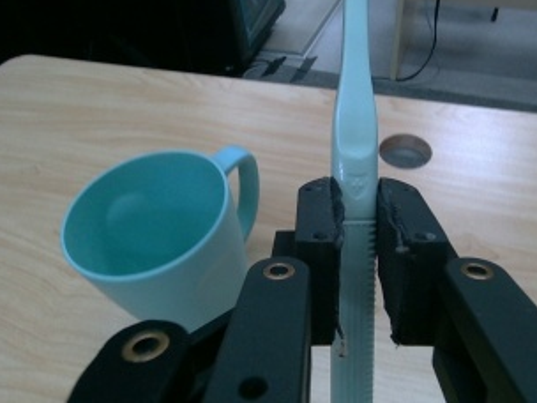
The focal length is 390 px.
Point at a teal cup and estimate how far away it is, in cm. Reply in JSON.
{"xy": [158, 227], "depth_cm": 25.1}
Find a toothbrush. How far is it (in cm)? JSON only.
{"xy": [354, 115], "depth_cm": 9.1}
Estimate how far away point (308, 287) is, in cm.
6.7
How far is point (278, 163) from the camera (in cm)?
36.0
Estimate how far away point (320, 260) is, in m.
0.074
